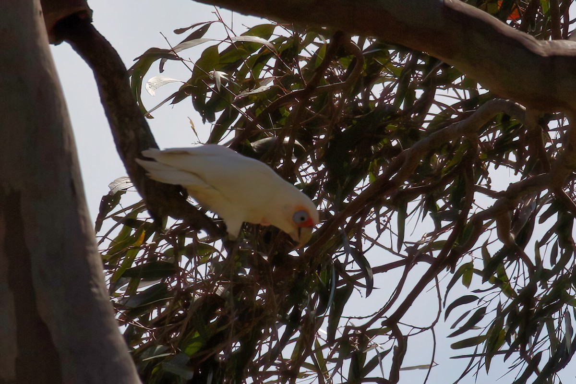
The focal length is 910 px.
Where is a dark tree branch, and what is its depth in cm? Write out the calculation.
Position in the image: (128, 123)
Opposite edges: (71, 17), (211, 234)
Span in pixels = √((211 - 71)² + (234 - 17)²) = 258 px
True span ≈ 47.8 cm
Depth = focal length × true span / span in pixels = 910 × 47.8 / 258 = 168.6 cm
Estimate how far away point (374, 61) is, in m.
2.197
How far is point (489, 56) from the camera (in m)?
1.491
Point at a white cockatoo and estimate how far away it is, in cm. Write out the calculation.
Position in the image: (234, 189)
Opposite edges: (143, 150), (317, 223)
Span in pixels = √((317 - 143)² + (223 - 150)²) = 189 px
True span ≈ 33.5 cm
Depth = focal length × true span / span in pixels = 910 × 33.5 / 189 = 161.3 cm
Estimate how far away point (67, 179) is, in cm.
139.6
